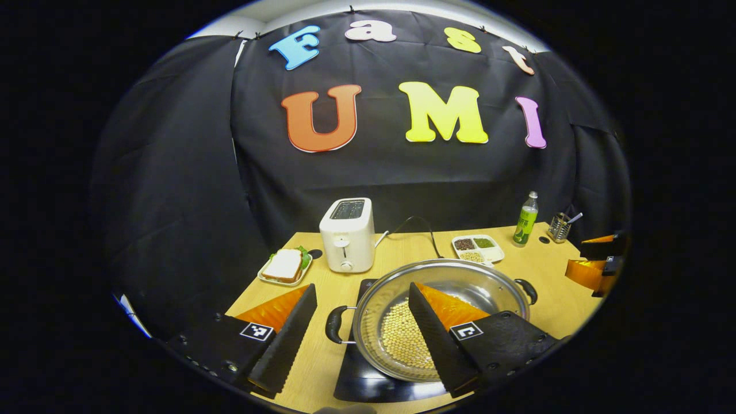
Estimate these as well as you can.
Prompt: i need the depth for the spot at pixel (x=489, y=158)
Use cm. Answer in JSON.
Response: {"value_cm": 57.4}

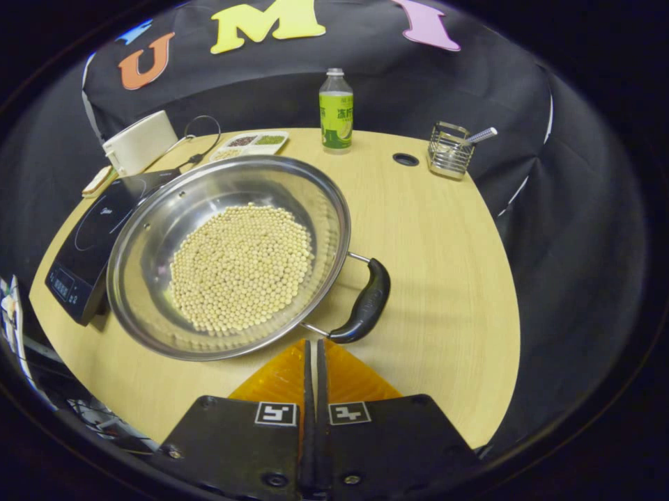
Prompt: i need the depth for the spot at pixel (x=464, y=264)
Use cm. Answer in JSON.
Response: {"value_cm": 25.8}

